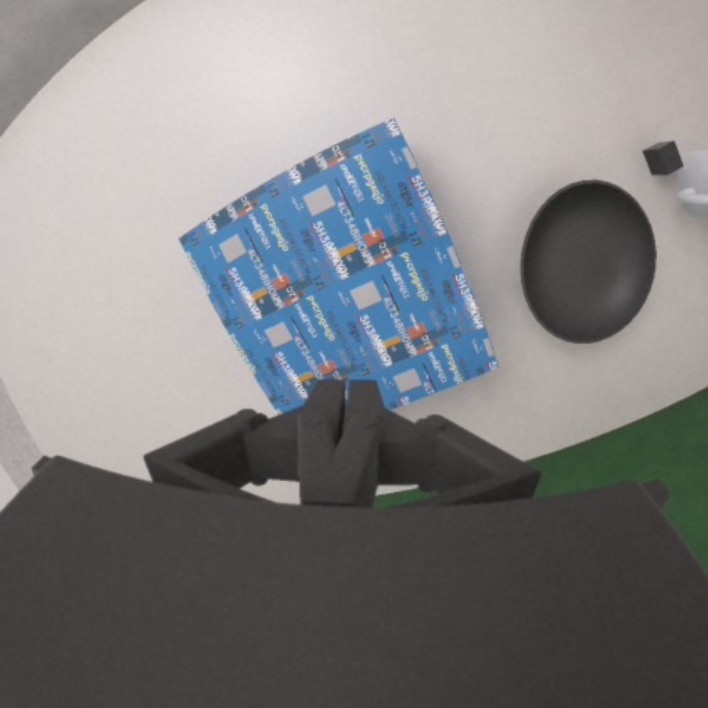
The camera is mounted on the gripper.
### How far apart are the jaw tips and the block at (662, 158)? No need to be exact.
Around 36 cm.

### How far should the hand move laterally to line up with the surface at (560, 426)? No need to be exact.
Right 22 cm.

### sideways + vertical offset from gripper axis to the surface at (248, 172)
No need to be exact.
Left 11 cm; up 9 cm.

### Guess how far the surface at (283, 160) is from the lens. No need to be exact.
Around 29 cm.

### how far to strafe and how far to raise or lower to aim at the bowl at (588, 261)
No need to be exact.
Right 21 cm; up 1 cm.

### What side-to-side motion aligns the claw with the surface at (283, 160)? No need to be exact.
Left 7 cm.

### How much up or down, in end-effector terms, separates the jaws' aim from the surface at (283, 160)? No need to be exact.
Up 10 cm.

